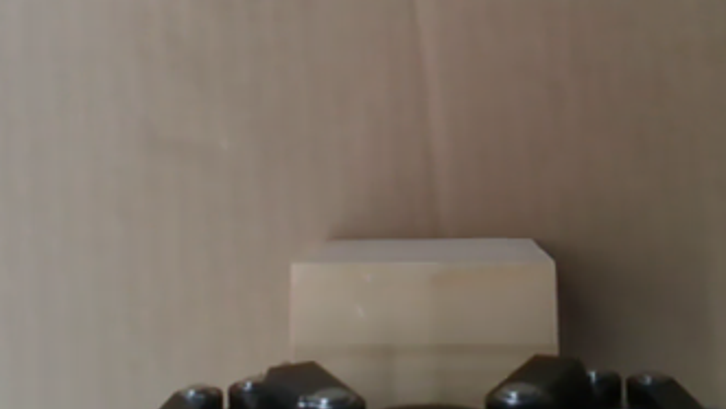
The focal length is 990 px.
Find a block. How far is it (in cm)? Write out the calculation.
Position in the image: (425, 313)
Edge pixels: (291, 327), (555, 320)
Span in pixels = √((555 - 291)² + (327 - 320)²) = 264 px
Actual span ≈ 5.1 cm
Distance = focal length · actual span / span in pixels = 990 · 5.1 / 264 = 19.1 cm
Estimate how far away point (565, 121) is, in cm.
29.0
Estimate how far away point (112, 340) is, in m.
0.277
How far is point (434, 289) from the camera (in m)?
0.191
